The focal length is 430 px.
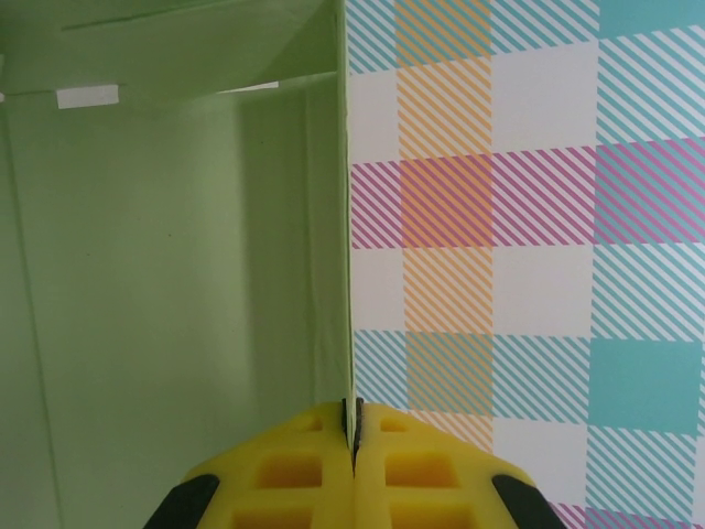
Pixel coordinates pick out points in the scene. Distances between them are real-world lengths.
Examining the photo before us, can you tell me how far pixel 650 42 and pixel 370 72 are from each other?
0.237 meters

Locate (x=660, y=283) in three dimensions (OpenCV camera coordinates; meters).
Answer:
(0.276, 0.016, 0.378)

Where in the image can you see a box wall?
[165, 276]

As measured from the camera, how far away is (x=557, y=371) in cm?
41.6

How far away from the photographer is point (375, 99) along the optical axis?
1.396 feet

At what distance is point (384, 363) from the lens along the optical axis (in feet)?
1.532

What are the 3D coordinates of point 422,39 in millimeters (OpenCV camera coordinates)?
(71, -213, 404)

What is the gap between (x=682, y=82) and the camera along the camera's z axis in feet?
1.151

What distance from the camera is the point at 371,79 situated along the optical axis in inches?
16.66

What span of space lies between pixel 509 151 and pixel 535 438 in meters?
0.284

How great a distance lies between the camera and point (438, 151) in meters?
0.416

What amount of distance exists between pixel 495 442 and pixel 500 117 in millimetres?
323

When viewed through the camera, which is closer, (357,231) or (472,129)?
(472,129)

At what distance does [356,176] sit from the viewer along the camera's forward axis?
1.453ft

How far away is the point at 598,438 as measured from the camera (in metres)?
0.415

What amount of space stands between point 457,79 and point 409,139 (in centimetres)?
6.9

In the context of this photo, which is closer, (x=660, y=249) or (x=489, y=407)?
(x=660, y=249)
